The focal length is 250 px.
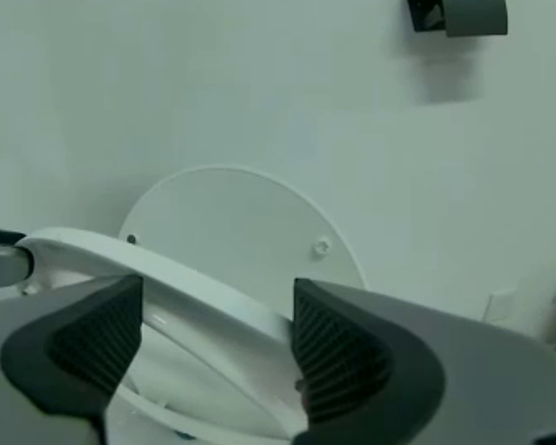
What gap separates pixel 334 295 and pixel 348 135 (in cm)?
47.1

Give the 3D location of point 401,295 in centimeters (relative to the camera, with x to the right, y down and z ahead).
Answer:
(30.4, 18.7, 62.6)

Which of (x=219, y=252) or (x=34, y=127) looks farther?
(x=34, y=127)

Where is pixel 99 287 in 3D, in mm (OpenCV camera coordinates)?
(-58, 25, 72)

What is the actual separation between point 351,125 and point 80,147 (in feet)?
2.590

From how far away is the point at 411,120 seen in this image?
46.4cm

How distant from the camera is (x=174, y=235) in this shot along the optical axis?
0.308 m

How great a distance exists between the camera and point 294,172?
544 mm

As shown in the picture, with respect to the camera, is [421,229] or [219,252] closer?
[219,252]

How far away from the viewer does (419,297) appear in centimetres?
61.9

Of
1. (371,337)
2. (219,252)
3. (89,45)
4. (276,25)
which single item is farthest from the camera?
(89,45)

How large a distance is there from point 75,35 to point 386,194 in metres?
0.972

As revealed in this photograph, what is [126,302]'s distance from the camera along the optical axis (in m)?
0.077

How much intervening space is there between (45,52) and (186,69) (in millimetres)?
606

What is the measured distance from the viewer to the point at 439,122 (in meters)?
0.456

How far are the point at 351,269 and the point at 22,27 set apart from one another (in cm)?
108.5

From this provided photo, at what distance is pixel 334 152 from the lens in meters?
0.513

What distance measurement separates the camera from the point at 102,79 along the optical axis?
20.18 inches

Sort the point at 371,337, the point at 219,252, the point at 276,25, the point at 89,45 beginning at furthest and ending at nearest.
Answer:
the point at 89,45
the point at 276,25
the point at 219,252
the point at 371,337

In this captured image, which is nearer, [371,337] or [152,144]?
[371,337]

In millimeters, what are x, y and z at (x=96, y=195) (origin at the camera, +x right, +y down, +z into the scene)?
(-585, -61, 681)

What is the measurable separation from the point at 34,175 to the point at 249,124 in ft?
2.299

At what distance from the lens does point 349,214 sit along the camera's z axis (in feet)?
1.845
